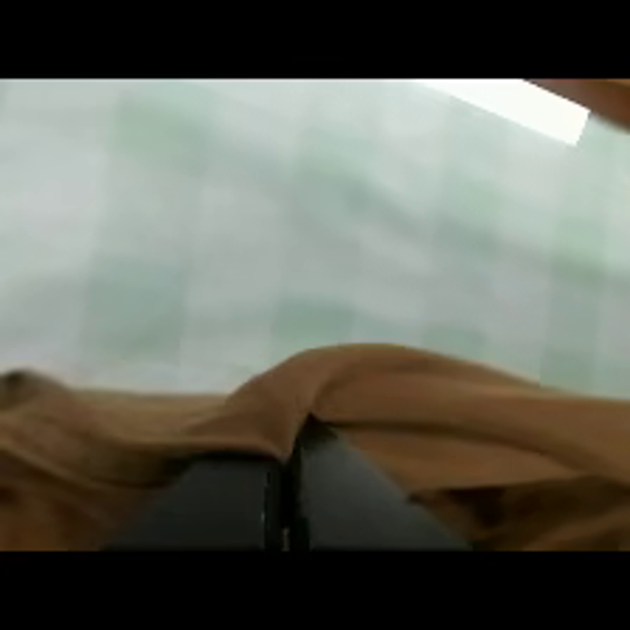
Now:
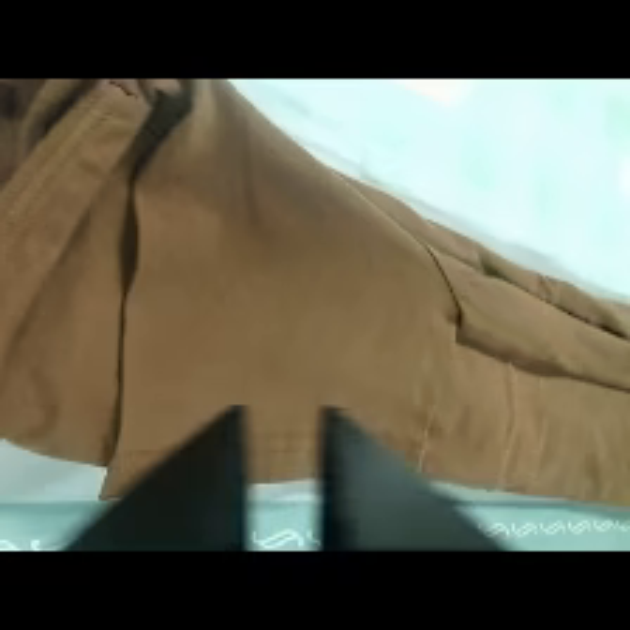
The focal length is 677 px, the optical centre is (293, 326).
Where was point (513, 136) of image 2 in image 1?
[606, 357]
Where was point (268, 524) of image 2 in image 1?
out of view
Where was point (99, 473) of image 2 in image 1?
out of view
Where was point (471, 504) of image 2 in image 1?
out of view
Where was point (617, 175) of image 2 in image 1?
out of view
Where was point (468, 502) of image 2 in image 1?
out of view
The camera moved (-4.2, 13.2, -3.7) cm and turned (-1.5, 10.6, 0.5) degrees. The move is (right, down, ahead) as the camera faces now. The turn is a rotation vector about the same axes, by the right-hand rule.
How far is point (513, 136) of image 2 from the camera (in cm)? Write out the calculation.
Same point in image 1: (606, 357)
Lens distortion: small
With the camera's turn undone = (606, 357) rotated by (1.5, -10.6, -0.5) degrees = (464, 336)
Disparity in y = 336 - 136 = 200 px
Pixels from centre = 336 - 326 = 10 px
Depth = (focal length * move down - pixels from centre * move ahead) / disparity = (677 * 13.2 - 10 * (-3.7)) / 200 = (8936.4 - (-37)) / 200 = 8973.4 / 200 = 44.9 cm
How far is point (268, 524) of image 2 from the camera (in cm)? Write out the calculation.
Same point in image 1: out of view, so can't triangulate
Estimated depth ≈ 33.2 cm
